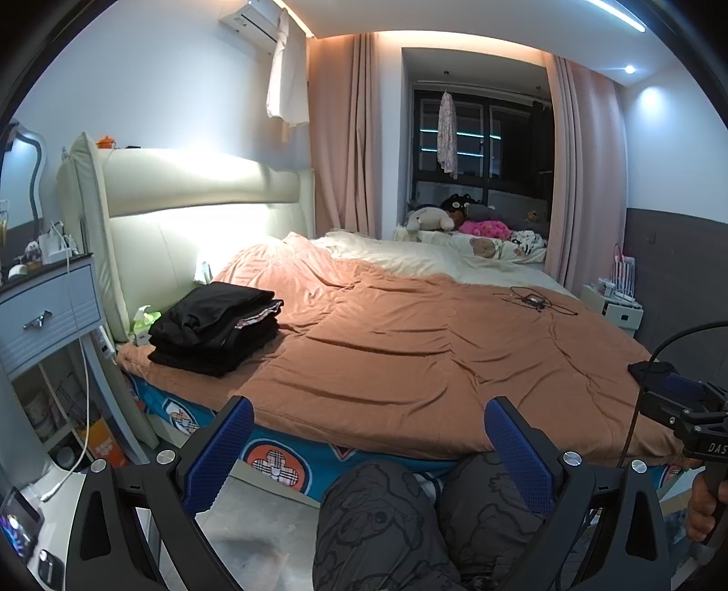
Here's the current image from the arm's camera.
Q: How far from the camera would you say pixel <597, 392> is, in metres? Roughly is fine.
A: 0.47 metres
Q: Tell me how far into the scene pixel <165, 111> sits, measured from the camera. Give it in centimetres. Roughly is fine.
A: 74 centimetres
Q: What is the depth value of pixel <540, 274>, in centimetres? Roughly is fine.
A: 153 centimetres
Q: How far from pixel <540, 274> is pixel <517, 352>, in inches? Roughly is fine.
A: 46 inches
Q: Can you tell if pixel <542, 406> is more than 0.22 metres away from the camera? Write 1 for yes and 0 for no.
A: 1
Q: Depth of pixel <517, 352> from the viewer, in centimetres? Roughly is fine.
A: 67 centimetres
